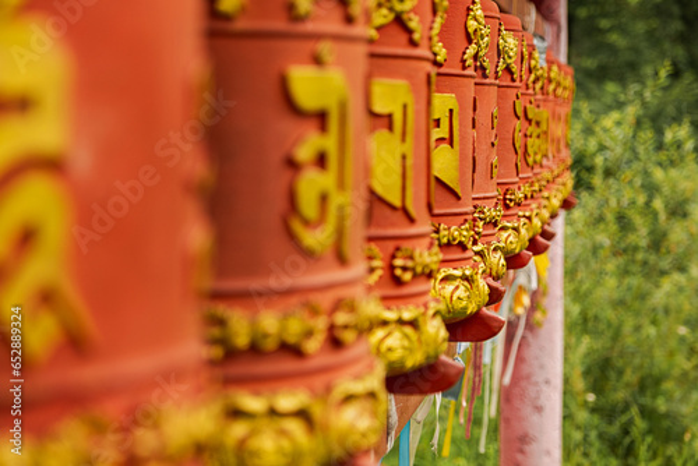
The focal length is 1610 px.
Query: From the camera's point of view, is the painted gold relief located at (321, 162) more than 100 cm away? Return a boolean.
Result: True
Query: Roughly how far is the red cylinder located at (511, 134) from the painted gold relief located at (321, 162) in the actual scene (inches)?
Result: 55 in
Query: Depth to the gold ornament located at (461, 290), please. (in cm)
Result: 220 cm
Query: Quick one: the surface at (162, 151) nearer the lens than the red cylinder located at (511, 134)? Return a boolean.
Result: True
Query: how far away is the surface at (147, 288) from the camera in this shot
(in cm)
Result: 140 cm
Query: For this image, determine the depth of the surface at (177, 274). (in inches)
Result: 56 in
